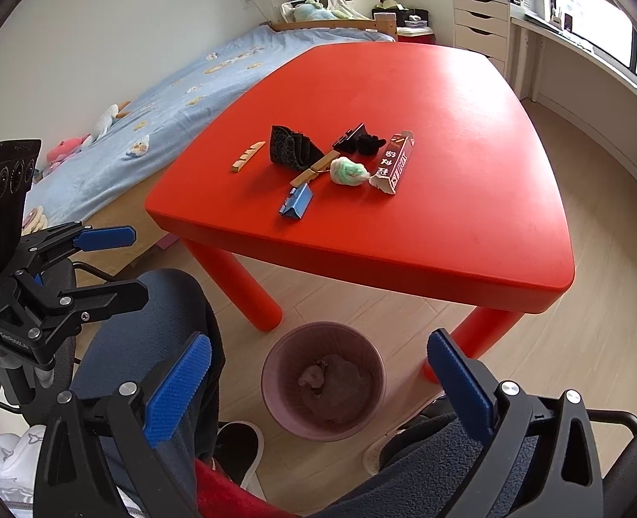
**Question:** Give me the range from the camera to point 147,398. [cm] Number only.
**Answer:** 6.0

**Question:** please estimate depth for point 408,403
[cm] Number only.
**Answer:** 51.7

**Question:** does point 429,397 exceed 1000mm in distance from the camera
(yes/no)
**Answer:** no

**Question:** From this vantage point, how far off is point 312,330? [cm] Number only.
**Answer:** 46.5

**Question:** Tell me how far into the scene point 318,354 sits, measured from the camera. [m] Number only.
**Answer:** 0.569

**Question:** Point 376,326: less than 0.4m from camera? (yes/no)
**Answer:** no

